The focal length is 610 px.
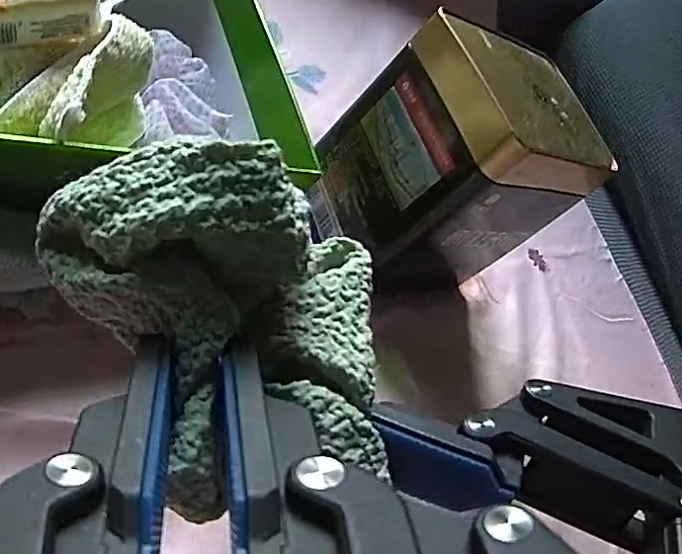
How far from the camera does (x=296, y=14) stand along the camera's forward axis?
484 millimetres

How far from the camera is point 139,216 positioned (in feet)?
0.346

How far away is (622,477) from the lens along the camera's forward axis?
13.6 centimetres

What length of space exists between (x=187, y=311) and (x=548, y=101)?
0.881 feet

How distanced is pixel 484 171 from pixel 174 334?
19.8cm

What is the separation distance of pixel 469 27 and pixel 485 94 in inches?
2.29

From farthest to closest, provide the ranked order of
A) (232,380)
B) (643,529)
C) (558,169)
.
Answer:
1. (558,169)
2. (643,529)
3. (232,380)

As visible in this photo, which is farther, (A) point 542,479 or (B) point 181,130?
(B) point 181,130

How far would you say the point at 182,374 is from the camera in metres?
0.112

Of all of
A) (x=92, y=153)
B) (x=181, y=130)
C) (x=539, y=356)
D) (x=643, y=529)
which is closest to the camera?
(x=643, y=529)

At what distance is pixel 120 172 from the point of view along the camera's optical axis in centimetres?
10.9

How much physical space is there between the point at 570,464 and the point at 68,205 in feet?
0.422

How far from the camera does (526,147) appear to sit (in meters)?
0.262

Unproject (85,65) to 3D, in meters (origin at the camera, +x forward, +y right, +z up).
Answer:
(0.197, -0.092, 0.077)

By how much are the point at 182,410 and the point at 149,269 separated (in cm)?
2.8

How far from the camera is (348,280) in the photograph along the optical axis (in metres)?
0.138

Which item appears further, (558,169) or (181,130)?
(558,169)

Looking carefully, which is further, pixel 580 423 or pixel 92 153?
pixel 92 153

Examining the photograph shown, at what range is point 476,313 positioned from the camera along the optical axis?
429 millimetres

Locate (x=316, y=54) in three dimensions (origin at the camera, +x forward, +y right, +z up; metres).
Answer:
(0.468, -0.016, 0.179)

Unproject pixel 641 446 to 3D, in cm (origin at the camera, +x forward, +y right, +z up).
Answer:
(14.5, 8.2, -4.7)

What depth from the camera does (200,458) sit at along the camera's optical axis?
106 millimetres
